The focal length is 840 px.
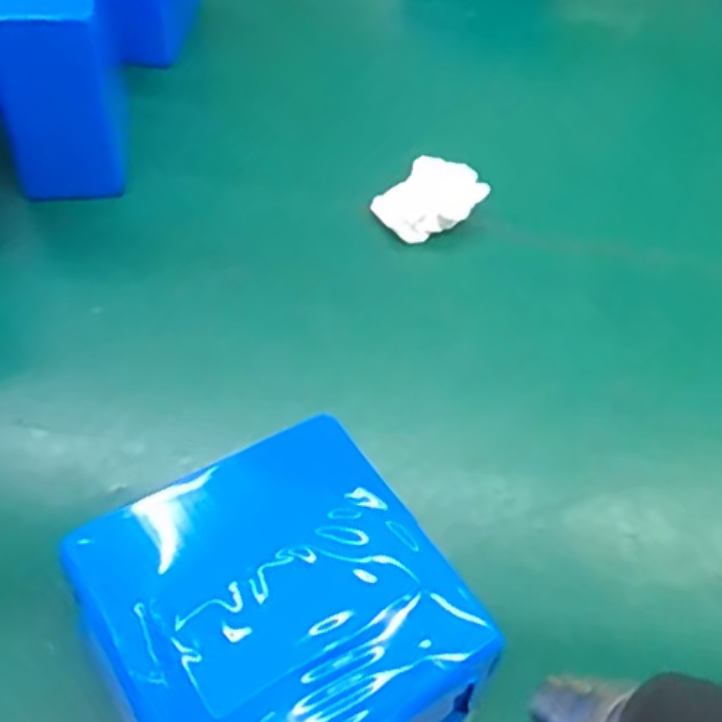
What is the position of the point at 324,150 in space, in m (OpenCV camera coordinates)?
(-0.030, -0.181, 0.722)

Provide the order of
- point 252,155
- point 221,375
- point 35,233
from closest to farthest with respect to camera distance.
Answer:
point 221,375 → point 35,233 → point 252,155

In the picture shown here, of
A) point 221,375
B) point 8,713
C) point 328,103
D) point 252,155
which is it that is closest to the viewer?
point 8,713

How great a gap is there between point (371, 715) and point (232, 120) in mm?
542

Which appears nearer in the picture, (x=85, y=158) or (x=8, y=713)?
(x=8, y=713)

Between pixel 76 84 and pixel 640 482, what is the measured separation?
0.46 meters

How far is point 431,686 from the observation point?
1.135 feet

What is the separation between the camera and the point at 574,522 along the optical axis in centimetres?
49.3

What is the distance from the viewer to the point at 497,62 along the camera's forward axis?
0.89 m

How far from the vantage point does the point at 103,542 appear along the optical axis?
368mm

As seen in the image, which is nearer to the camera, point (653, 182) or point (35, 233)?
point (35, 233)

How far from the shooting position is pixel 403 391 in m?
0.56

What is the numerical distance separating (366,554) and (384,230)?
332 mm

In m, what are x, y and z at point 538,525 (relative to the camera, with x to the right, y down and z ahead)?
(0.105, 0.096, 0.492)

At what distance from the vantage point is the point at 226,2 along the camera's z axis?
2.944ft

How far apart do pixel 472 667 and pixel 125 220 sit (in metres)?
0.43

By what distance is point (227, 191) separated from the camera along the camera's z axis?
0.66 m

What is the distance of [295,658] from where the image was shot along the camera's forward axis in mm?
338

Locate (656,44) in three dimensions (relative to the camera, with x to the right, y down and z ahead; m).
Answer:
(0.321, -0.342, 0.883)

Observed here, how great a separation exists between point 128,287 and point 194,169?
0.451ft

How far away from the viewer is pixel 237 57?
0.82m

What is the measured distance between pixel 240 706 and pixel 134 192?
44.5cm

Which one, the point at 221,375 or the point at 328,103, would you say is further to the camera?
the point at 328,103
